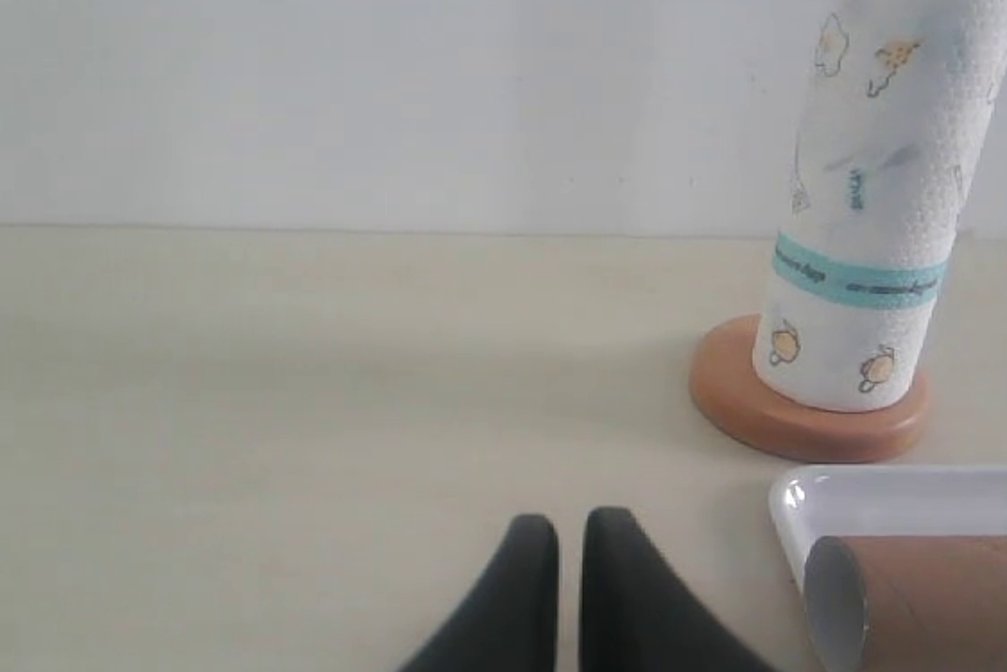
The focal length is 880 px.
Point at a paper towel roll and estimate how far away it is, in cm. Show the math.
Pixel: (909, 61)
Endpoints: (794, 160), (959, 210)
Apparent span = √((959 - 794)² + (210 - 160)²) = 172 px
True span ≈ 7.3 cm
Depth = focal length · true span / apparent span = 880 · 7.3 / 172 = 37.3 cm
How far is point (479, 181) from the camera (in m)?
0.657
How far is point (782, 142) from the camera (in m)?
0.653
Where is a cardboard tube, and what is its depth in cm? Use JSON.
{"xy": [902, 606], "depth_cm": 29.7}
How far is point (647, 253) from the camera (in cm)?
66.9
